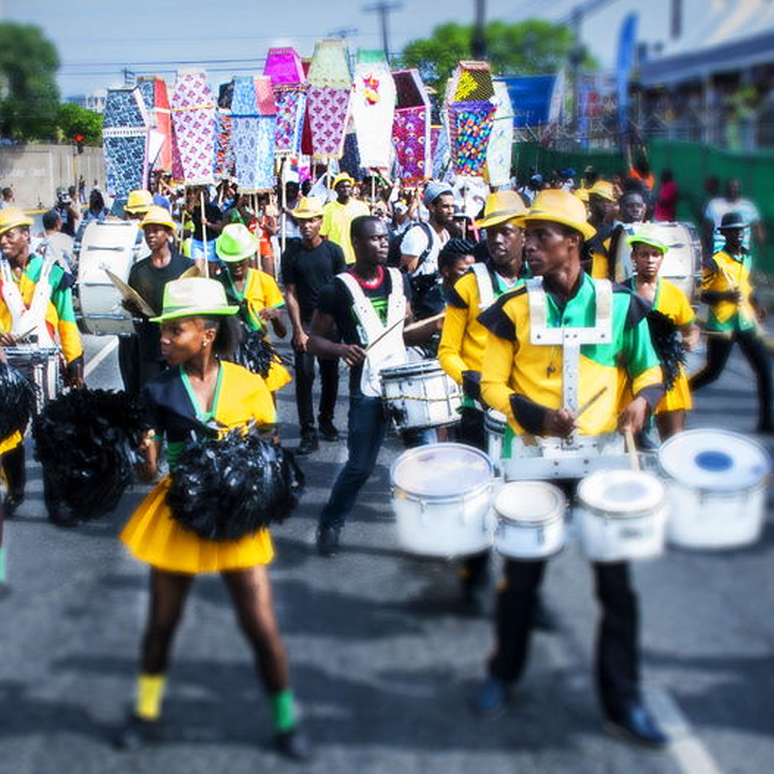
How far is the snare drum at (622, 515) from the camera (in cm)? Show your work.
Opposite edges: (620, 469), (620, 562)
Real size ≈ 25.8 cm
Apparent size = 562 − 469 = 93 px
Focal length ≈ 1030 px
Depth = focal length × real size / apparent size = 1030 × 25.8 / 93 = 285.7 cm
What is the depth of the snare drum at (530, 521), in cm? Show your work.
Opposite edges: (530, 481), (530, 560)
Real size ≈ 24.1 cm
Apparent size = 560 − 481 = 79 px
Depth = focal length × real size / apparent size = 1030 × 24.1 / 79 = 314.2 cm
